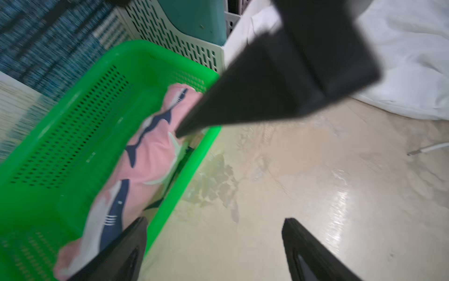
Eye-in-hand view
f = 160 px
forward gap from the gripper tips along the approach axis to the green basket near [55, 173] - 166 mm.
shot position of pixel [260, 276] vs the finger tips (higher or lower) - Lower.
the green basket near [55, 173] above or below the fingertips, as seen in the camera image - Above.
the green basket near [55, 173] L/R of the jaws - Left.
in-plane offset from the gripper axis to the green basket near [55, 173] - 300 mm left, 97 mm down.
